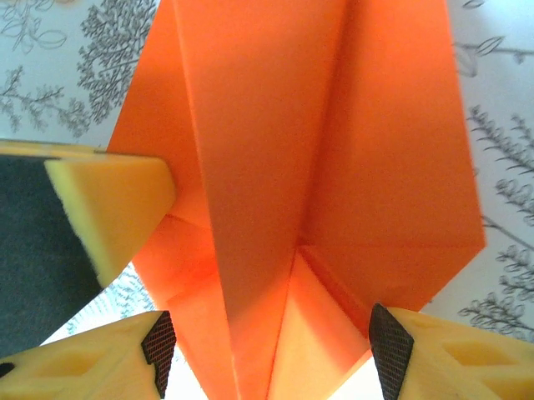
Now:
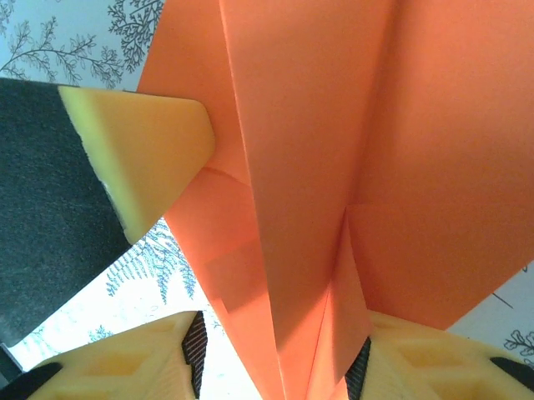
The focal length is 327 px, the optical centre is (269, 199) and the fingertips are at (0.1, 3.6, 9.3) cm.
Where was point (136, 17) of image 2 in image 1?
[105, 76]
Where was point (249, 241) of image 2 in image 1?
[207, 276]
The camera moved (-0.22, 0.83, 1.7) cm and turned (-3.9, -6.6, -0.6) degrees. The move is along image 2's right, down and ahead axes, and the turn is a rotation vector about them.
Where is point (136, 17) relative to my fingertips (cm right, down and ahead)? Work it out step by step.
In image 1: (105, 76)
Lens distortion: small
Corrected for the turn = (105, 76) rotated by (3.9, 6.6, 0.6) degrees = (147, 55)
Disparity in y = 55 − 17 = 38 px
Pixels from centre = 55 − 199 = -144 px
Depth = (focal length × move down − pixels from centre × move ahead) / disparity = (327 × 0.83 − (-144) × 1.7) / 38 = (271.41 − (-244.8)) / 38 = 516.21 / 38 = 13.6 cm
Right of the camera = (x − centre x) × depth / focal length = (136 − 269) × 13.6 / 327 = -5.5 cm
Down from the camera = (y − centre y) × depth / focal length = (17 − 199) × 13.6 / 327 = -7.6 cm
From the fingertips = (right, down, depth) − fingertips = (-5.5, -7.6, 13.6) − (0.1, 3.6, 9.3) = (-5.6, -11.2, 4.3) cm
Would closing now pinch that exact spot? no
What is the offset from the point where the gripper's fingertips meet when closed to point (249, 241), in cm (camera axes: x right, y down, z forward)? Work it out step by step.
In image 1: (207, 276)
Lens distortion: too large to triangulate
Depth by eye ≈ 10.4 cm
Right of the camera = (x − centre x) × depth / focal length = (249 − 269) × 10.4 / 327 = -0.6 cm
Down from the camera = (y − centre y) × depth / focal length = (241 − 199) × 10.4 / 327 = 1.3 cm
From the fingertips = (right, down, depth) − fingertips = (-0.6, 1.3, 10.4) − (0.1, 3.6, 9.3) = (-0.7, -2.3, 1.1) cm
Would closing now pinch that exact spot? no
